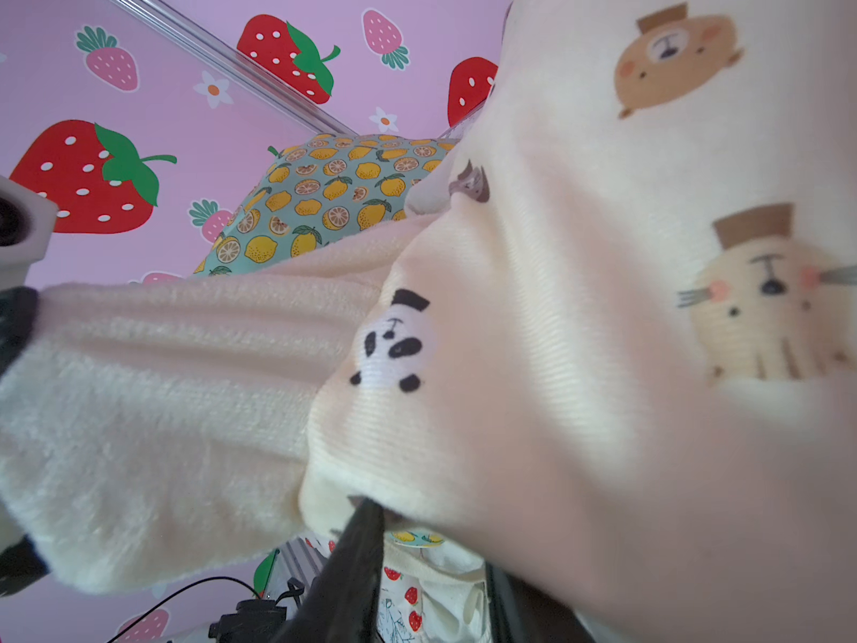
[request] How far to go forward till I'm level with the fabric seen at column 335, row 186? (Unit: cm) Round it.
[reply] 24cm.
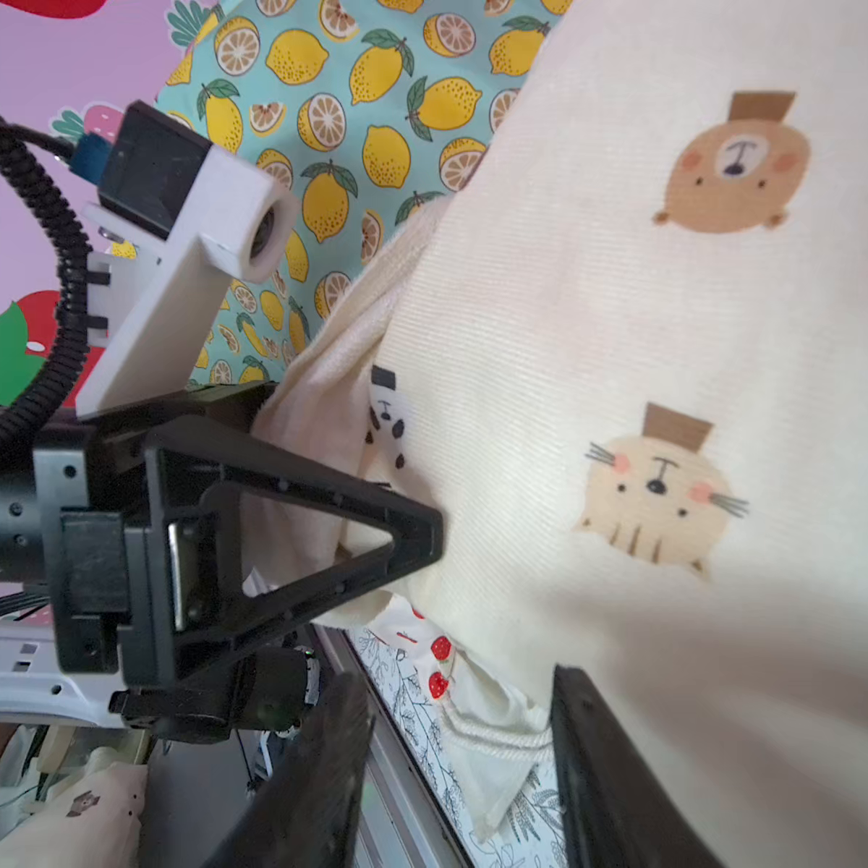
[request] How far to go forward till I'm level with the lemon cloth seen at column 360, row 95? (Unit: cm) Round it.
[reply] 20cm.
